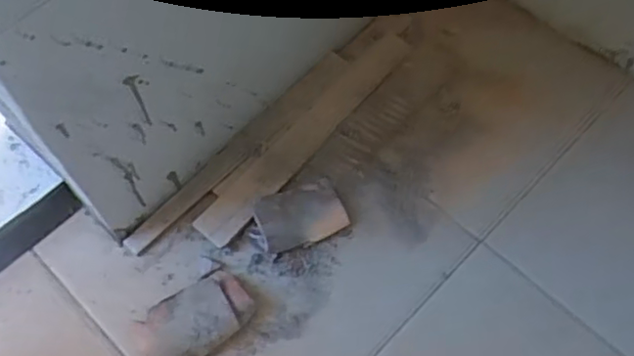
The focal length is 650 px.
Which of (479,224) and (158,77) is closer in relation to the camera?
(158,77)

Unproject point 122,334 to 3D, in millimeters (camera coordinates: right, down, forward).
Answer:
(-165, 134, 553)

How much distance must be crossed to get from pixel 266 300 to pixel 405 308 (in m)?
0.123

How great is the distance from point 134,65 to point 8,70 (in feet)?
0.310

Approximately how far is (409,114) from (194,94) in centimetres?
22.1

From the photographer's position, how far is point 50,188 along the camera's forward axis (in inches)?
23.51

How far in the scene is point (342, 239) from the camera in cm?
59.6

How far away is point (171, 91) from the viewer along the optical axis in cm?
51.6

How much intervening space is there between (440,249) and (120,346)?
0.291 m

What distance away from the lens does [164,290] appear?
578mm

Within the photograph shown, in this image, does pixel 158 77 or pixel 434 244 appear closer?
pixel 158 77

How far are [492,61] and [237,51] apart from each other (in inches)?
10.70

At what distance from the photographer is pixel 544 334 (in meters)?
0.553

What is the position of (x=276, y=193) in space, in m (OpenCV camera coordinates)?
(-0.038, 0.014, 0.608)

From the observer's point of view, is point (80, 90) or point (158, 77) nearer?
point (80, 90)

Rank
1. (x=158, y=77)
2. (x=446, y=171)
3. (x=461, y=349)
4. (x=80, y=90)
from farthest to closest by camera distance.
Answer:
(x=446, y=171) → (x=461, y=349) → (x=158, y=77) → (x=80, y=90)

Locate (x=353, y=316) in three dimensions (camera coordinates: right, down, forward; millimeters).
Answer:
(32, 121, 568)

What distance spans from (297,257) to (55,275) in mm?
220

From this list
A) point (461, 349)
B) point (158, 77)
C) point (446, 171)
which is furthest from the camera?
point (446, 171)

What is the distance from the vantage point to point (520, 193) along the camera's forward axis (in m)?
0.608

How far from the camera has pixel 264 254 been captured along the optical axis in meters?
0.589

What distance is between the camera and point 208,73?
539 millimetres

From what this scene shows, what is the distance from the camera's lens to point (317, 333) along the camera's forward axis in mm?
560
